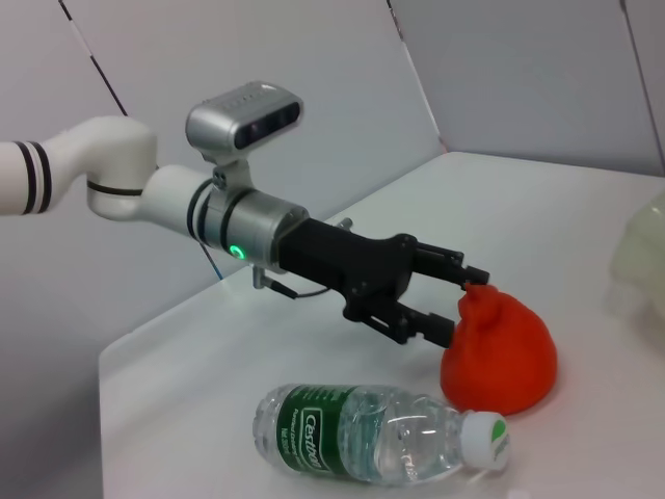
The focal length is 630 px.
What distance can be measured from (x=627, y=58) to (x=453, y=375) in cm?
37.2

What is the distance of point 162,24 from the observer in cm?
81.5

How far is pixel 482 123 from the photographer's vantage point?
87.4 cm

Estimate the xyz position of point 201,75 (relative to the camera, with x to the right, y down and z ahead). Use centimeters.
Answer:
(-18.5, -23.5, 84.8)

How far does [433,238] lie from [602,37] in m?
0.267

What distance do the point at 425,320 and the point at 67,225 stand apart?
57.9cm

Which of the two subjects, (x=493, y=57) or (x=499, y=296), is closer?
(x=499, y=296)

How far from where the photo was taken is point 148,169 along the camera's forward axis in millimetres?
524

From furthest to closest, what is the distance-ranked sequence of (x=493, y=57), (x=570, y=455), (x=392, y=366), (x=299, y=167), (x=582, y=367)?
(x=299, y=167)
(x=493, y=57)
(x=392, y=366)
(x=582, y=367)
(x=570, y=455)

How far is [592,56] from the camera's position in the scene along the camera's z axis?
637 millimetres

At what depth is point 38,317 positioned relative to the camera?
0.834 m

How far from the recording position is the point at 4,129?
0.772 m

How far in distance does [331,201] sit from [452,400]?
553 mm

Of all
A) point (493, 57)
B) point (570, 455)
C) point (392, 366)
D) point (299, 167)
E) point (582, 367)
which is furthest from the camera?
point (299, 167)

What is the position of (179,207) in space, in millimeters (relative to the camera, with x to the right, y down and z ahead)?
(-127, -35, 500)

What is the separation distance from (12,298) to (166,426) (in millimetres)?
345

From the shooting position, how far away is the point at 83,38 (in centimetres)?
78.4

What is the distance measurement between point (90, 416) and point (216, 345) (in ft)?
0.953

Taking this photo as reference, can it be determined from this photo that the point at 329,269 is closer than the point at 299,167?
Yes

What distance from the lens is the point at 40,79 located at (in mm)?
775

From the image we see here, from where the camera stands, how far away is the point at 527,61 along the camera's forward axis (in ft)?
2.384

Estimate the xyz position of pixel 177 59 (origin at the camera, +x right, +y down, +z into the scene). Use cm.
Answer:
(-21.3, -25.1, 83.1)

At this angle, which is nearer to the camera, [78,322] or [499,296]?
[499,296]
